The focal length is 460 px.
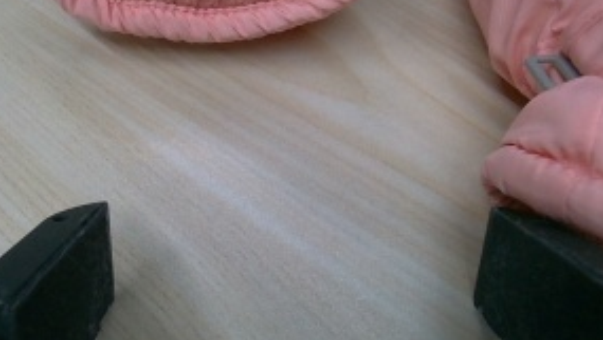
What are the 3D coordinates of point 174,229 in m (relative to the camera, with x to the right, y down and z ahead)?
(-0.031, 0.014, 0.107)

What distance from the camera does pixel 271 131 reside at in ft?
0.409

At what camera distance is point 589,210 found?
0.086m

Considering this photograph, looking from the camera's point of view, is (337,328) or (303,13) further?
(303,13)

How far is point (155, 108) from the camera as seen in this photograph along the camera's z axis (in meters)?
0.125

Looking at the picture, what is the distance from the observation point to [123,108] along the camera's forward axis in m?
0.124

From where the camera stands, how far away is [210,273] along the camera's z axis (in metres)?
0.103

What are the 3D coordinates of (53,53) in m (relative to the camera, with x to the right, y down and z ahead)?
(-0.075, -0.035, 0.133)

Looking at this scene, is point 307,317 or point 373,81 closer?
point 307,317

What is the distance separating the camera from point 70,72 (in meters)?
0.130

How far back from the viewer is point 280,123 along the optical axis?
0.415ft

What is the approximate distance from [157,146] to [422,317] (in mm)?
77

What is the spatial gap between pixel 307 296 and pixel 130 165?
5.6 centimetres

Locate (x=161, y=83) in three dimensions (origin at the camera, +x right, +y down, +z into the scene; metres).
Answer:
(-0.040, -0.025, 0.130)

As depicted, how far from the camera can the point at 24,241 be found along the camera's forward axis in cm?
6.8

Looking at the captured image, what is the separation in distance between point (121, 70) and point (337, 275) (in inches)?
3.36

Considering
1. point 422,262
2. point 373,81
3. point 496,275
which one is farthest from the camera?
point 373,81

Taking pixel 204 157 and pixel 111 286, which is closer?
pixel 111 286

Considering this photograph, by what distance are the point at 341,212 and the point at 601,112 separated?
5.4 centimetres

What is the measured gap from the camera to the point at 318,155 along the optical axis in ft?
0.401

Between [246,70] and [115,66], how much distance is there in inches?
1.53

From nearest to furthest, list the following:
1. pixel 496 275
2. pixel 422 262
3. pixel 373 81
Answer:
pixel 496 275
pixel 422 262
pixel 373 81

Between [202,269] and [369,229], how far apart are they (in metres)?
0.041
